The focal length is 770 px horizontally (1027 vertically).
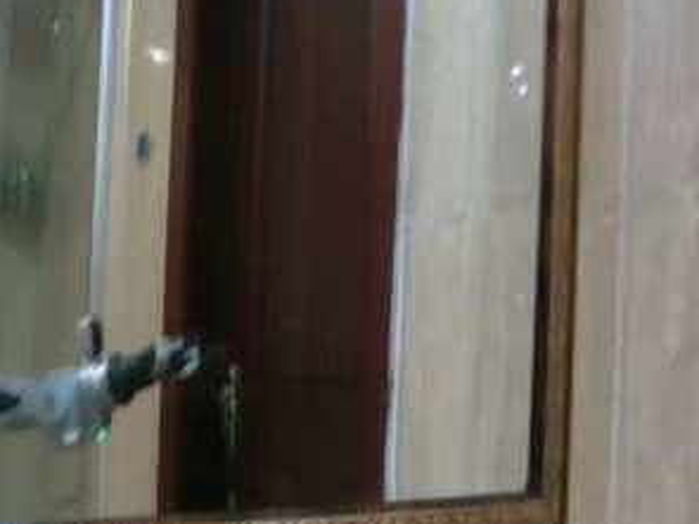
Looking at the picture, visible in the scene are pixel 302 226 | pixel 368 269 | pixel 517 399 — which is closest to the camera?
pixel 517 399

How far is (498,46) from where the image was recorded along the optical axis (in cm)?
95.7

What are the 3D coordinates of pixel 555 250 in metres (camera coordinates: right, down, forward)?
(0.186, -0.007, 0.706)

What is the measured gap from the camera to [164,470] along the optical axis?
158.5cm

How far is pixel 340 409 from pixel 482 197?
1.168ft

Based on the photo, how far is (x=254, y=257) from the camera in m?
1.53

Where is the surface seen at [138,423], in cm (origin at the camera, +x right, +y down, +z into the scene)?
(-45.3, 26.1, 165.5)

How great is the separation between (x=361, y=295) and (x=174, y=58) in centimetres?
73.6

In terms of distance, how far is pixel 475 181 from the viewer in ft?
3.15

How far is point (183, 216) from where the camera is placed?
1.63 metres

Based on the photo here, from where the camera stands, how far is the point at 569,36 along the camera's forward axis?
72.7 centimetres

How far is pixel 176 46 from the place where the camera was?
1689 mm

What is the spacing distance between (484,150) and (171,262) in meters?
0.86

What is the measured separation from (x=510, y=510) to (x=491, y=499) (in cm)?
2.0

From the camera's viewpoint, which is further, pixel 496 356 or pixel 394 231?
pixel 394 231

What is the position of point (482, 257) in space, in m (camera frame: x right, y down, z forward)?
(0.158, -0.003, 0.932)

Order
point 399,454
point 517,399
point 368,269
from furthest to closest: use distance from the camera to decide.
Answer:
point 368,269 → point 399,454 → point 517,399

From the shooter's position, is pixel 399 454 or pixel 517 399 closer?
pixel 517 399

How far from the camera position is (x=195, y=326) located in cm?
160.9

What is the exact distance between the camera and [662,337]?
0.75 meters

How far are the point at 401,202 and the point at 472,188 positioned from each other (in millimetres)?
129

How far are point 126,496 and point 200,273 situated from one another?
38.3 centimetres

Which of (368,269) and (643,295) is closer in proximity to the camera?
(643,295)
